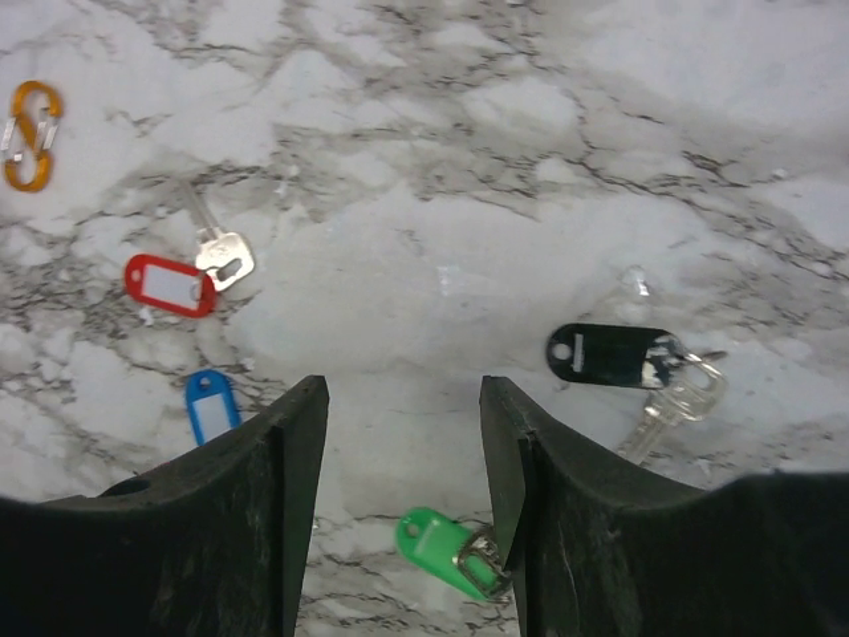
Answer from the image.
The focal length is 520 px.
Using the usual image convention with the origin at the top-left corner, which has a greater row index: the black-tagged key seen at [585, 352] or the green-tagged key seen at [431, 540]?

The green-tagged key

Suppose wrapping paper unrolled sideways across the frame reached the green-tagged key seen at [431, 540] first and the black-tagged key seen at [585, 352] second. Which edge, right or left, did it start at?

Left

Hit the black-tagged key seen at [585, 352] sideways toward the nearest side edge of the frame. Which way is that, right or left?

Right

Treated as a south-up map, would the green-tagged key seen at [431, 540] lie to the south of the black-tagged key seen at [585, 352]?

No

